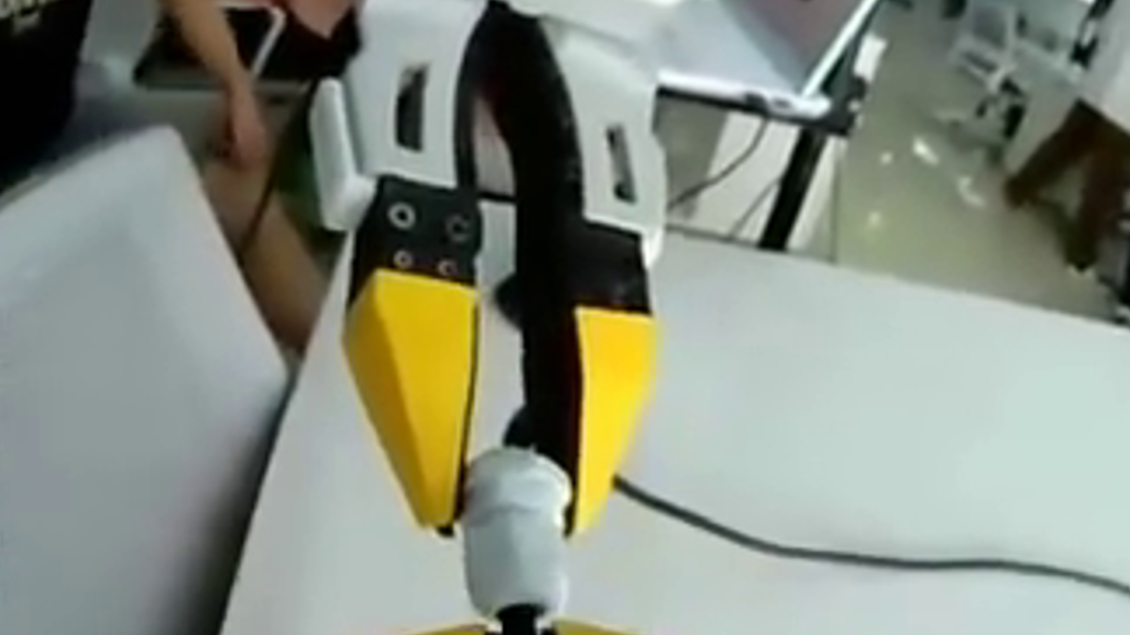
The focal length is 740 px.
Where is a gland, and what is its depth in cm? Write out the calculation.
Position in the image: (514, 514)
Edge pixels: (462, 533), (566, 533)
Apparent span = 566 - 462 = 104 px
Real span ~ 1.9 cm
Distance = focal length * real span / apparent span = 740 * 1.9 / 104 = 13.5 cm
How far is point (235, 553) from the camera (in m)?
0.345
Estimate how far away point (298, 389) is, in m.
0.413
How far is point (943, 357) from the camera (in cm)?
55.1
